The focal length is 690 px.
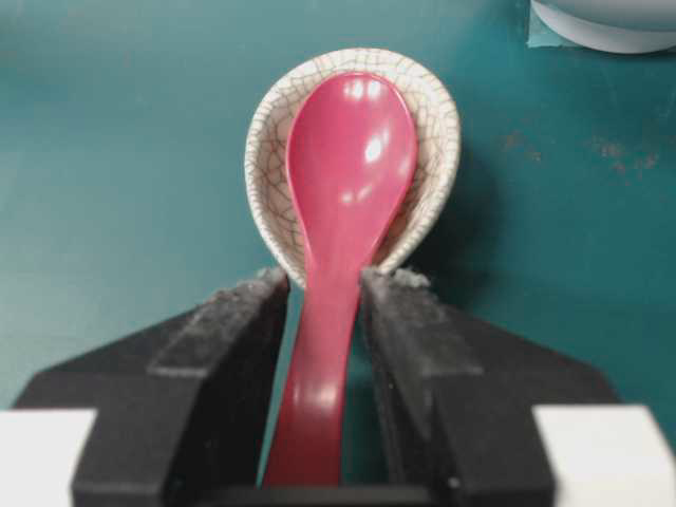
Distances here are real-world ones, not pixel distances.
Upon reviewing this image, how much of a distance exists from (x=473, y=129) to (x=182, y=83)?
10.9 cm

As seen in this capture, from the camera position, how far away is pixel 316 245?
18.8 cm

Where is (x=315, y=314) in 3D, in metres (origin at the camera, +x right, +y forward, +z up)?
(-0.005, 0.175, -0.013)

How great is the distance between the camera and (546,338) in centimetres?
19.0

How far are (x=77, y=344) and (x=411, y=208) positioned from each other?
0.10 metres

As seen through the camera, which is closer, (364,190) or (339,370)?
(339,370)

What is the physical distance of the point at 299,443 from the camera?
0.16m

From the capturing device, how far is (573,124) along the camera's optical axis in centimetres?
23.0

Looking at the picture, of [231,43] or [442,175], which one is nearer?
[442,175]

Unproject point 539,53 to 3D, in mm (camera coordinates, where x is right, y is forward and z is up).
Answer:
(75, 249, 76)

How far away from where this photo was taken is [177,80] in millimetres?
258

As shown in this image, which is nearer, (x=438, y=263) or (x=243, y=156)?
(x=438, y=263)

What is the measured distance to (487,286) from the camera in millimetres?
200

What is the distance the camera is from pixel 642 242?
0.669ft

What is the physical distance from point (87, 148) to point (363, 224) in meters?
0.11

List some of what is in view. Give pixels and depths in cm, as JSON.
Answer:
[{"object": "spoon", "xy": [344, 180], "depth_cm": 19.9}]

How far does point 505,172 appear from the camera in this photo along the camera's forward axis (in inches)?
8.74

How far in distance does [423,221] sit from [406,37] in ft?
0.35
